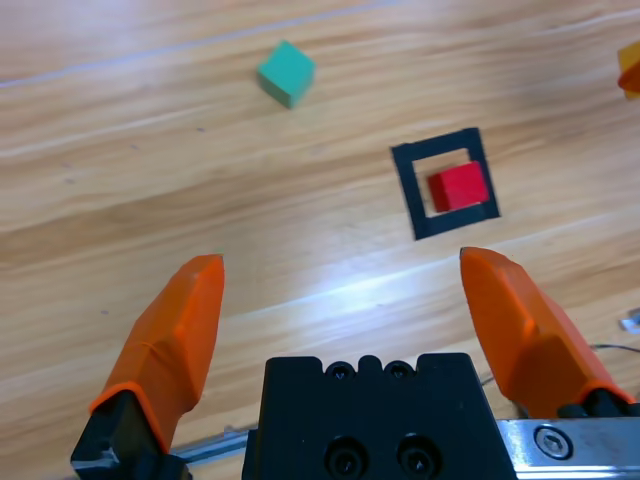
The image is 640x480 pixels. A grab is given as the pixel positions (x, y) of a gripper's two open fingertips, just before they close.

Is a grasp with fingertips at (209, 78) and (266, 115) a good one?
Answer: No

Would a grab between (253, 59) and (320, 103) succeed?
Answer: Yes

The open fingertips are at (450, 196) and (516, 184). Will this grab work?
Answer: No

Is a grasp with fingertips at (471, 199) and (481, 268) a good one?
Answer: No

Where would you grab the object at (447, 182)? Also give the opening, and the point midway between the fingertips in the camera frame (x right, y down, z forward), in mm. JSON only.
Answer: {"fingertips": [[417, 167], [483, 212]], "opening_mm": 86, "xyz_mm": [139, -56, 414]}

